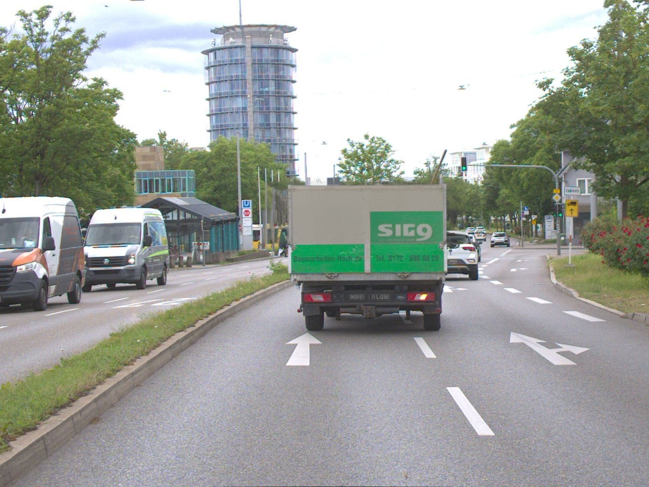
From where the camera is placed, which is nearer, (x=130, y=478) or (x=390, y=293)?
(x=130, y=478)

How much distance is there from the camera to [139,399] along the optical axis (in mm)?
12450

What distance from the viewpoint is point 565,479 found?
8409 millimetres

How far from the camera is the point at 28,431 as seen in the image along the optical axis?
918 cm

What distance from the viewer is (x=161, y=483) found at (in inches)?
329

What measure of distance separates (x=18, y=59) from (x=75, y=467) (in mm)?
71287

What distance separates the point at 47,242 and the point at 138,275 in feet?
38.4

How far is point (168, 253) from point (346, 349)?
2824cm

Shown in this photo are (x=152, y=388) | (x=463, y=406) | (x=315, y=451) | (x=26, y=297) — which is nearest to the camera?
(x=315, y=451)

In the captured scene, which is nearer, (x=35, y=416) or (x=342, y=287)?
(x=35, y=416)

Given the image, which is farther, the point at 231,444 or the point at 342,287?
the point at 342,287

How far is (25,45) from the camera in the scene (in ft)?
253

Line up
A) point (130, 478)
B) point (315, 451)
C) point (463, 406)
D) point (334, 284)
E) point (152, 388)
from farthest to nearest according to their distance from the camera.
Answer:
point (334, 284), point (152, 388), point (463, 406), point (315, 451), point (130, 478)

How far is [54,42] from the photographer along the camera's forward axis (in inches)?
2912

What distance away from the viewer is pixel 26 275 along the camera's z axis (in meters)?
30.0

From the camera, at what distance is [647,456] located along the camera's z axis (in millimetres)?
9314

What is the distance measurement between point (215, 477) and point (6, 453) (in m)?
1.27

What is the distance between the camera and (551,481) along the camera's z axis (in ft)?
27.4

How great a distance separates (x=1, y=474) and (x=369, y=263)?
1109 centimetres

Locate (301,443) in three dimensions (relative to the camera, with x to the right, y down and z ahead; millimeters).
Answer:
(-161, 1403, 9830)

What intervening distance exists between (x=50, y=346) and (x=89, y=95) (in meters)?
57.6

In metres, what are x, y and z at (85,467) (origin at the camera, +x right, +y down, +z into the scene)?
(-1.53, 1.42, 8.89)

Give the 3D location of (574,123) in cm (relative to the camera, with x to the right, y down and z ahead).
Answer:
(871, -415, 4847)
